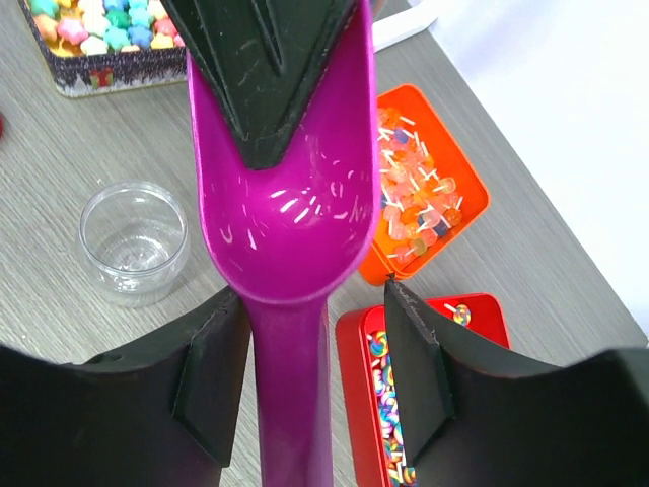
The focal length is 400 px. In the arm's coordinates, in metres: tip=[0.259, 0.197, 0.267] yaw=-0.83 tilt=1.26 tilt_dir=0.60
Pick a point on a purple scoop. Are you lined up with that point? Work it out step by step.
Purple scoop: pixel (289, 228)
Where the gripper would land if it went straight down: (318, 291)
Gap right in the image ≈ -0.017 m
Gap up in the image ≈ 0.017 m
Image right, in the arm's axes = (cos(yaw), sin(yaw)) = (cos(-0.83), sin(-0.83)) = (0.675, -0.738)
Image up, in the arm's axes = (-sin(yaw), cos(yaw)) = (0.738, 0.675)
Move = gap right × image right + gap up × image up = -0.017 × (0.675, -0.738) + 0.017 × (0.738, 0.675) = (0.001, 0.024) m
Target = tip + move = (0.259, 0.197) + (0.001, 0.024) = (0.260, 0.221) m
Distance to move = √(0.001² + 0.024²) = 0.024 m
Lined up (within 0.02 m)? 0.024 ≥ 0.02, so no
